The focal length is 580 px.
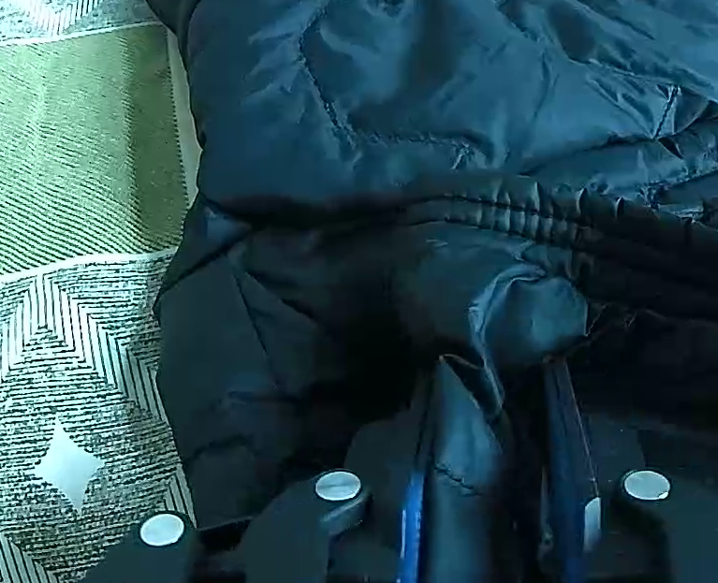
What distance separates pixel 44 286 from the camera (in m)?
0.150

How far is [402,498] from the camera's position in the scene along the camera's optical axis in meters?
0.079

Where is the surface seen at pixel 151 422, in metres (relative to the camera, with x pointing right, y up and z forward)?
(-0.054, -0.034, 0.139)

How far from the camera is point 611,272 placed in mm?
118

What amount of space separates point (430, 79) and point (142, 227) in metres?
0.096

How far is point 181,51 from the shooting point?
0.593ft

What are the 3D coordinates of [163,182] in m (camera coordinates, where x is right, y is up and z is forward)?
(-0.063, 0.033, 0.173)

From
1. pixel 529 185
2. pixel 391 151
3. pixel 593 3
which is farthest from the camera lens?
pixel 593 3

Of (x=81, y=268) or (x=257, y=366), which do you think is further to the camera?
(x=81, y=268)

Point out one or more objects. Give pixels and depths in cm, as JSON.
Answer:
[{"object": "bedspread", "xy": [27, 154], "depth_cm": 16.9}]

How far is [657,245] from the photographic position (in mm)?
113

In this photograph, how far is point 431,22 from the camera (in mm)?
171

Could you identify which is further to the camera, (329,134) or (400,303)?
(329,134)

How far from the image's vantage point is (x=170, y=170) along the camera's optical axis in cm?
17.6

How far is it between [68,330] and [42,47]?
0.124m

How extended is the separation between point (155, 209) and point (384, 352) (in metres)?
0.089

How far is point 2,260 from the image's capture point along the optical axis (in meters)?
0.151

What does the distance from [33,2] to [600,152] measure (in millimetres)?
241
